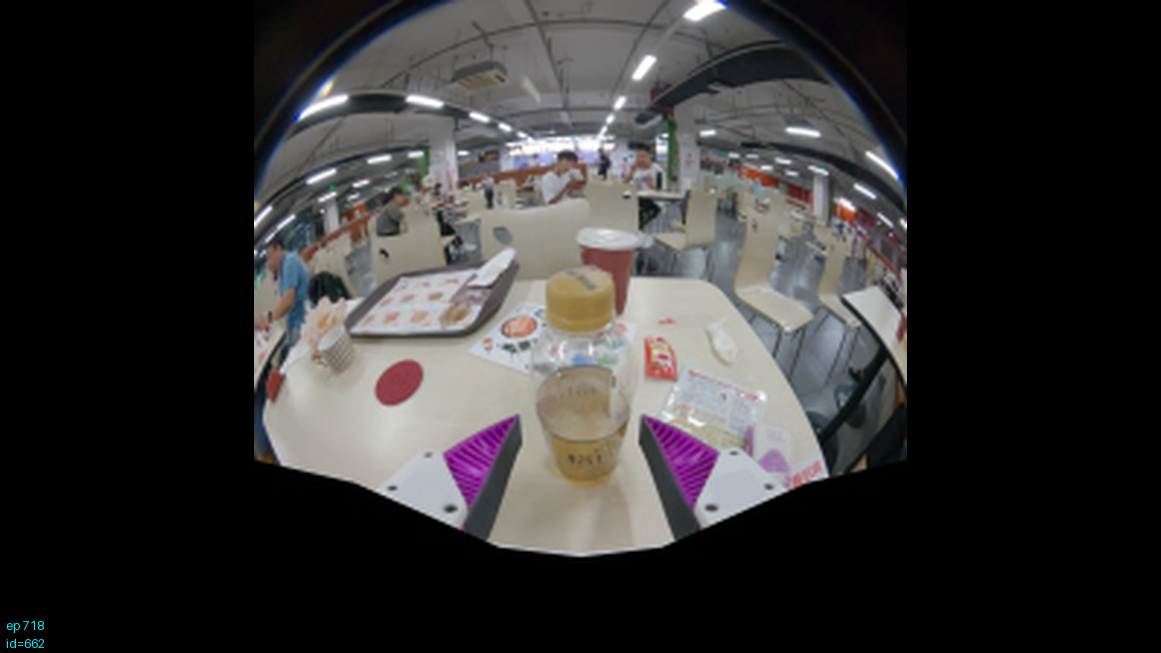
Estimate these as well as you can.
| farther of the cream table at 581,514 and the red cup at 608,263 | the red cup |
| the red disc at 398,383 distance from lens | 287 millimetres |
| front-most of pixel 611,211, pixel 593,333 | pixel 593,333 |
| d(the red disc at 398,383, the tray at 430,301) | 223 millimetres |
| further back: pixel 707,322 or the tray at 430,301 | the tray at 430,301 |
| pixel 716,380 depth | 282 millimetres |
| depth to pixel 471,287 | 501 millimetres |
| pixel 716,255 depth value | 2940 millimetres |
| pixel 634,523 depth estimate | 158 millimetres |
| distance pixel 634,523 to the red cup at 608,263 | 314 millimetres |
